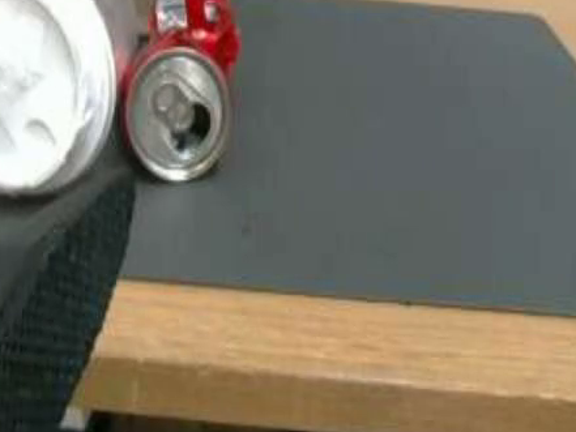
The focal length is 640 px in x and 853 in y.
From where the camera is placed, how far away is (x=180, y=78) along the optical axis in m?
0.313

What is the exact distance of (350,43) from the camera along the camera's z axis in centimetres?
49.1

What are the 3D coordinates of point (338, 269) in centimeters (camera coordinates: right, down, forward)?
(2.2, 1.7, 27.2)

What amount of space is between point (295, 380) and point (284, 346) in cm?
1.3

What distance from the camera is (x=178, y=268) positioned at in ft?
0.890

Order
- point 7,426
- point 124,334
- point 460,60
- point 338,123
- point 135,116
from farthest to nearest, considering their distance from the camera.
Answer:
point 460,60 > point 338,123 > point 135,116 > point 124,334 > point 7,426

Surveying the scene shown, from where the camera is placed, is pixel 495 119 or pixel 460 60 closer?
pixel 495 119

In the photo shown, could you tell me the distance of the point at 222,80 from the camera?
1.046ft

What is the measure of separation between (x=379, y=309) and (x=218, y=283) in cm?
6.6

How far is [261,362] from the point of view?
0.763 ft

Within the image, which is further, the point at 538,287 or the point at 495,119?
the point at 495,119

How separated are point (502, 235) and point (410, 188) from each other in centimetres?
5.3

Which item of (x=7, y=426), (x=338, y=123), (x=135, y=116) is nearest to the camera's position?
(x=7, y=426)

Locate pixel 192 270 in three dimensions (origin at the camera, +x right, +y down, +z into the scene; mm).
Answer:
(-39, 17, 270)

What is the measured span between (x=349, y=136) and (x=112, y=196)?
0.876 feet

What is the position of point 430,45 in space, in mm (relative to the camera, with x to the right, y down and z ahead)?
(115, -103, 496)

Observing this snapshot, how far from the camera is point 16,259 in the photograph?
9.0cm

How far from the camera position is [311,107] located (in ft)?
1.302

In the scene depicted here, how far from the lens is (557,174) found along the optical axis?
13.15 inches

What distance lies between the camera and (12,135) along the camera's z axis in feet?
0.948

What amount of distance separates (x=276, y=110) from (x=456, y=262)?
157 millimetres

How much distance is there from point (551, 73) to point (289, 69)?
195 mm

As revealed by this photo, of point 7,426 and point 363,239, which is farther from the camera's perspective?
point 363,239
